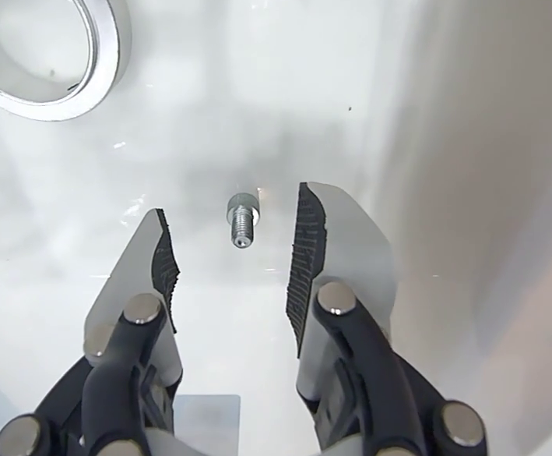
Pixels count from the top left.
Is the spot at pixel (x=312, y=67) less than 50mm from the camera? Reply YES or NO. NO.
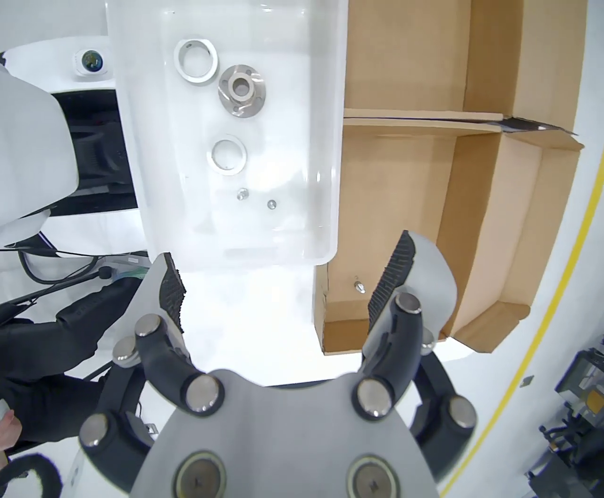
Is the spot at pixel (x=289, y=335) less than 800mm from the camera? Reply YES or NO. YES.
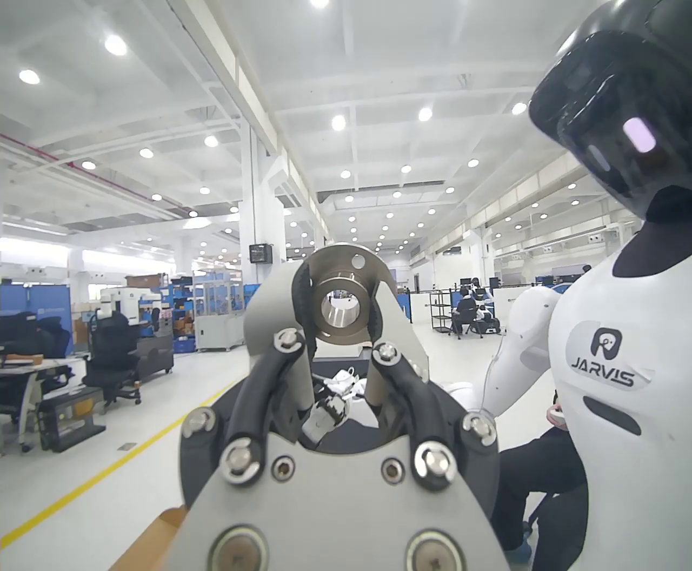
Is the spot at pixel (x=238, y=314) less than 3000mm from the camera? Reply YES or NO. NO.
